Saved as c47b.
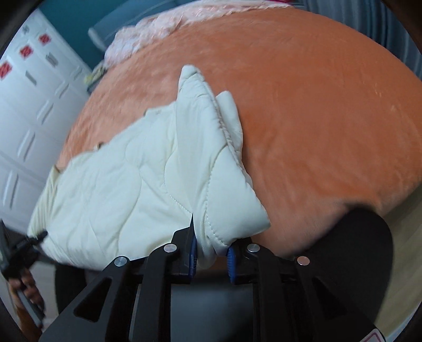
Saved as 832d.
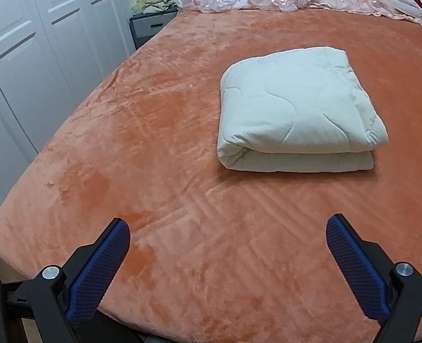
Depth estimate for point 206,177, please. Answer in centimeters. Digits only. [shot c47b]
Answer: 11.0
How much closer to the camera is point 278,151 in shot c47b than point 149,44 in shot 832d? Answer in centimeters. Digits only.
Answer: 78.6
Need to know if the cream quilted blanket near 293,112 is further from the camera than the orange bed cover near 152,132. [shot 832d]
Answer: no
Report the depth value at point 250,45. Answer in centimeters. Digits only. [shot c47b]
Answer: 34.5
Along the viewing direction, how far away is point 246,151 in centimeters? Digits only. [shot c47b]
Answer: 20.0
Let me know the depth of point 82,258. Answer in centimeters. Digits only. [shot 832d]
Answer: 8.5
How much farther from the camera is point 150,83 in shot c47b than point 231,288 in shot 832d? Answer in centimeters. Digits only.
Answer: 15.3
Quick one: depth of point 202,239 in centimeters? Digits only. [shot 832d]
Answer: 33.3
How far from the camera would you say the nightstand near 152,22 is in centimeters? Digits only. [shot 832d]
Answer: 168.8
